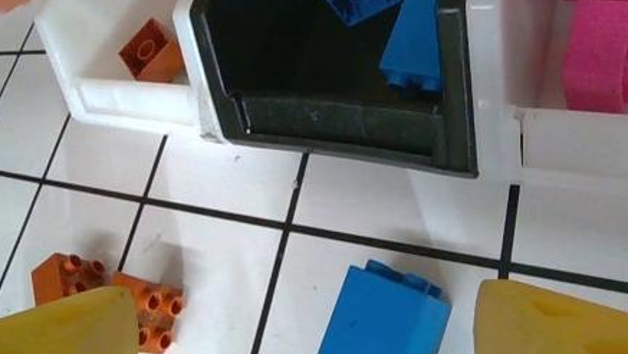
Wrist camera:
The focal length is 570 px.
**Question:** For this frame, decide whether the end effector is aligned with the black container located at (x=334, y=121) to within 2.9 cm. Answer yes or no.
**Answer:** no

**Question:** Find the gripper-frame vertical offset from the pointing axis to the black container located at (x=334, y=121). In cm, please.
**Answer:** down: 3.8 cm

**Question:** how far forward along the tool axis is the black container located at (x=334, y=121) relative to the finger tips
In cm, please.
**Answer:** ~13.9 cm

